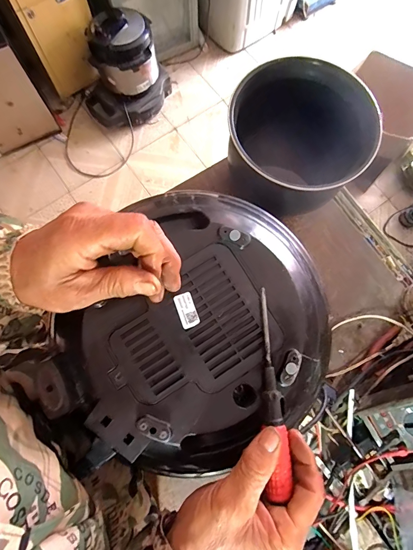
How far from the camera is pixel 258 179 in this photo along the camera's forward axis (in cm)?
59.5

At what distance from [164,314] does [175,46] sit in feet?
6.15

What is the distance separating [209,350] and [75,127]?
5.504 feet

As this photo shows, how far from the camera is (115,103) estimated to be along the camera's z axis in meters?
1.52

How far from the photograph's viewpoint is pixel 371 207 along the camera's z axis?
5.357 feet

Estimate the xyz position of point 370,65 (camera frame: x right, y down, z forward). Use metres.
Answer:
(0.684, -0.876, 1.386)

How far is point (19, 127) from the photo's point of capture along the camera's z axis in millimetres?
1523

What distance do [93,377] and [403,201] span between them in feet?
5.74

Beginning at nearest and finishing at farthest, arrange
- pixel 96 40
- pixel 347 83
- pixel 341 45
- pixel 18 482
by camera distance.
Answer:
pixel 18 482
pixel 347 83
pixel 96 40
pixel 341 45

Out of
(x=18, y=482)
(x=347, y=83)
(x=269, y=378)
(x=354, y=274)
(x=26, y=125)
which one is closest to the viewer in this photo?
(x=18, y=482)

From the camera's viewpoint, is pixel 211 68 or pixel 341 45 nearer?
pixel 211 68

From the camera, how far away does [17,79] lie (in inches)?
52.01

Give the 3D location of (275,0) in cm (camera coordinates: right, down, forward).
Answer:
(35.0, -139.2, 168.5)

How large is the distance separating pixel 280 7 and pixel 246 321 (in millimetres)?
2063

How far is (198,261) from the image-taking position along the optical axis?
0.30 metres

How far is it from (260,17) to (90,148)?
1095 mm

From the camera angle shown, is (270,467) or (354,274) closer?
(270,467)

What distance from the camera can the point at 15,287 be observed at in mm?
241

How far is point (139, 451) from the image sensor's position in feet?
0.92

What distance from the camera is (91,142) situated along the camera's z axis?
1664 millimetres

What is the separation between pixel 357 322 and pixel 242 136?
0.44m

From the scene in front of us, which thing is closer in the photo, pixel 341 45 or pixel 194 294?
pixel 194 294

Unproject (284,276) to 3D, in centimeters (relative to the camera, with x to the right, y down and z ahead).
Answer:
(7.2, 0.2, 30.6)
